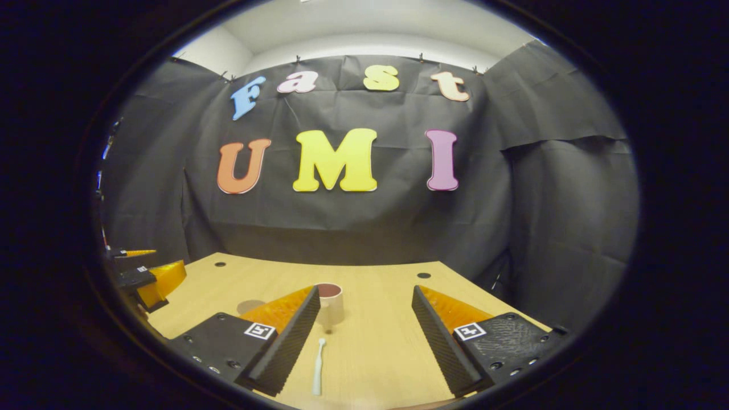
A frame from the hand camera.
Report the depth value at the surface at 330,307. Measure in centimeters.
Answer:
about 33.6 cm
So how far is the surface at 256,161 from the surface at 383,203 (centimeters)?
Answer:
about 63.2 cm
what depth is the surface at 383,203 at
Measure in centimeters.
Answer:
about 72.7 cm
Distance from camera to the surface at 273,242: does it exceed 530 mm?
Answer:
yes
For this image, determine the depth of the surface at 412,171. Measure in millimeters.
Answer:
about 718 mm
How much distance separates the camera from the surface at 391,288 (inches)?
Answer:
about 20.9 in
